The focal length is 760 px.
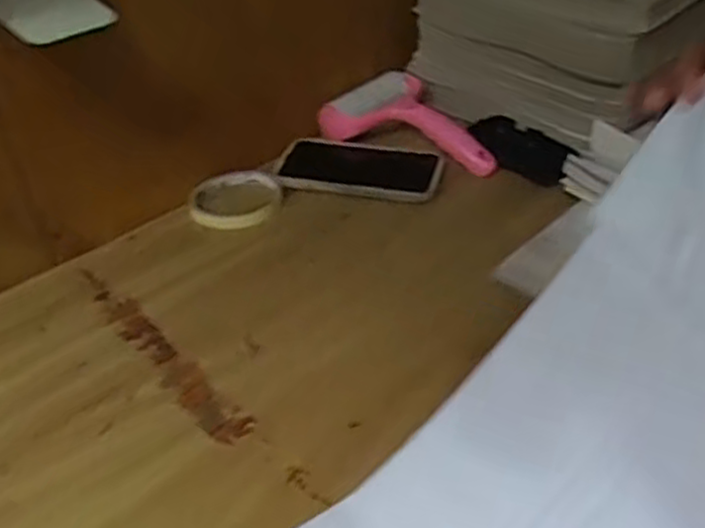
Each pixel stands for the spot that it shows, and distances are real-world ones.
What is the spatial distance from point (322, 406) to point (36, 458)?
19.4cm

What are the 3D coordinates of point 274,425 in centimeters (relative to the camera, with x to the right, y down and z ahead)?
(-5.4, 11.2, 52.5)

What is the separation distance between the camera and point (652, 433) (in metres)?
0.360

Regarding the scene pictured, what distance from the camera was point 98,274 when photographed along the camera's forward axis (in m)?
0.662

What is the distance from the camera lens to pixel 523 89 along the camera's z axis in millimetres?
760

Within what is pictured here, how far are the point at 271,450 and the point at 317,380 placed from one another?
0.070 metres

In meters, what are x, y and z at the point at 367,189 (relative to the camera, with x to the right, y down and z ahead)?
(0.015, -0.071, 0.724)

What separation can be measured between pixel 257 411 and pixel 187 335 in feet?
0.322

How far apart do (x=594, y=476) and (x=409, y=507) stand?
0.106 meters

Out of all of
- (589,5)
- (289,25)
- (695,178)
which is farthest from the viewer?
(289,25)

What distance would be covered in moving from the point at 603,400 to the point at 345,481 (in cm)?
18.1

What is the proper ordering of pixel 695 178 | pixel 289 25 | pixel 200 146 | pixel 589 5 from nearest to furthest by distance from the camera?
pixel 695 178, pixel 589 5, pixel 200 146, pixel 289 25

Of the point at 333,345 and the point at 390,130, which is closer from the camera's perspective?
the point at 333,345

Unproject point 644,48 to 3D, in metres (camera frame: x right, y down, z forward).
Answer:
(0.256, -0.189, 0.666)

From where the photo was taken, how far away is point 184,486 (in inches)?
19.28

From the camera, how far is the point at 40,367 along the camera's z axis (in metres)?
0.579

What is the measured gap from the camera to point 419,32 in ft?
2.715

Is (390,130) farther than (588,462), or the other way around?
(390,130)

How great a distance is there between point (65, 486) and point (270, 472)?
0.132 m

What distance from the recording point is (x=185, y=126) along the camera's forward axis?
743 mm

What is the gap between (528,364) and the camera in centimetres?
41.6

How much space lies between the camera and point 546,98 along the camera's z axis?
0.747m

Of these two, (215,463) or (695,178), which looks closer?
(695,178)
